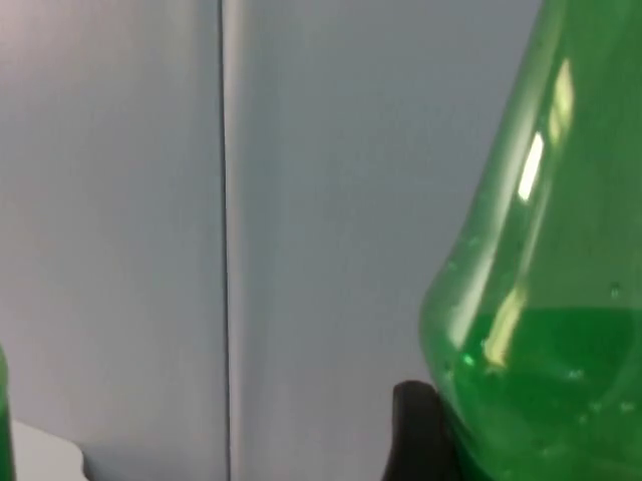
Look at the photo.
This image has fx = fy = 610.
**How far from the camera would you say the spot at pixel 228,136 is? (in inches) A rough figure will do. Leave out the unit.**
13

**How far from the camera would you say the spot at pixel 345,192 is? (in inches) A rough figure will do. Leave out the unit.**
12

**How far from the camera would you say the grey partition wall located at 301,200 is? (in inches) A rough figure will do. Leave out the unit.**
12

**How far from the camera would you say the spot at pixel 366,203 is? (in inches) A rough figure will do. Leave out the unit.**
12

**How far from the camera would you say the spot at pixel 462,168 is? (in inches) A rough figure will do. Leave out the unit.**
11

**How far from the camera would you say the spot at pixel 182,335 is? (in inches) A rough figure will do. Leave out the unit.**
14

